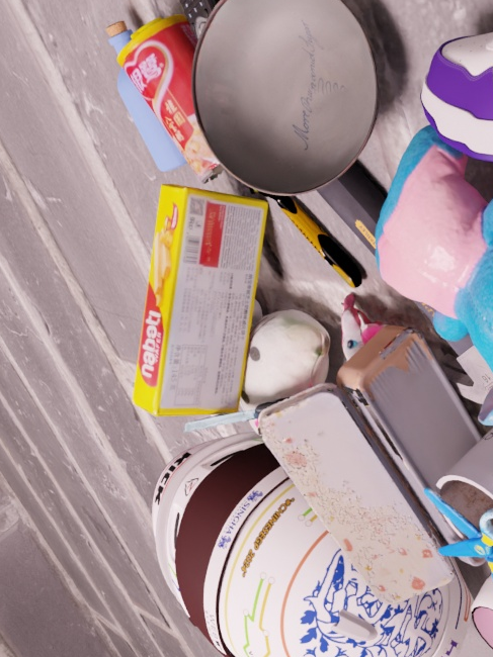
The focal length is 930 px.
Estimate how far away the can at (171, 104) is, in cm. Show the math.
Opposite edges: (130, 36), (221, 170)
Actual span across the line of sight ≈ 13.4 cm
Span in the image = √((221 − 130)² + (170 − 36)²) = 162 px
Depth = focal length × actual span ÷ span in the image = 930 × 13.4 ÷ 162 = 76.9 cm
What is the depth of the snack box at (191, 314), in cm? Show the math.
Opposite edges: (215, 191), (183, 416)
Actual span across the line of sight ≈ 20.4 cm
Span in the image = √((215 − 183)² + (416 − 191)²) = 227 px
Depth = focal length × actual span ÷ span in the image = 930 × 20.4 ÷ 227 = 83.6 cm
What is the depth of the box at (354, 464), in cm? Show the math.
Opposite edges: (309, 389), (450, 582)
Actual span across the line of sight ≈ 19.4 cm
Span in the image = √((450 − 309)² + (582 − 389)²) = 239 px
Depth = focal length × actual span ÷ span in the image = 930 × 19.4 ÷ 239 = 75.5 cm
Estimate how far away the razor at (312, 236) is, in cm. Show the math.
Opposite edges: (257, 191), (356, 287)
Actual span across the line of sight ≈ 11.9 cm
Span in the image = √((356 − 257)² + (287 − 191)²) = 138 px
Depth = focal length × actual span ÷ span in the image = 930 × 11.9 ÷ 138 = 80.2 cm
